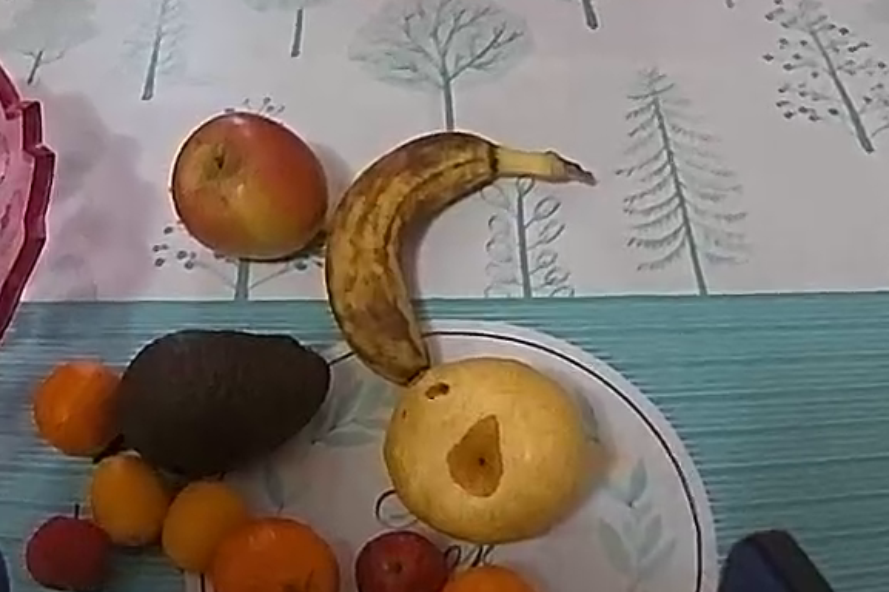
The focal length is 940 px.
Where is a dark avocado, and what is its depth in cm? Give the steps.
Pixel: (219, 401)
Edges: (116, 406), (322, 406)
Apparent size = 322 - 116 = 206 px
Actual size ≈ 7.9 cm
Depth = focal length · actual size / apparent size = 940 · 7.9 / 206 = 36.0 cm
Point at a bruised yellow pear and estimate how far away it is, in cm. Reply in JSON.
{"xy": [489, 447], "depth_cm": 32.2}
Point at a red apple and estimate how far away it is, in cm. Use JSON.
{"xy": [250, 185], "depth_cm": 39.4}
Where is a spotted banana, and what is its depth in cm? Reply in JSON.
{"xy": [396, 244], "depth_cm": 40.5}
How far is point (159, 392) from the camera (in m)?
0.343
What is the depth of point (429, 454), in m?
0.322
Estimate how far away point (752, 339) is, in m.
0.390
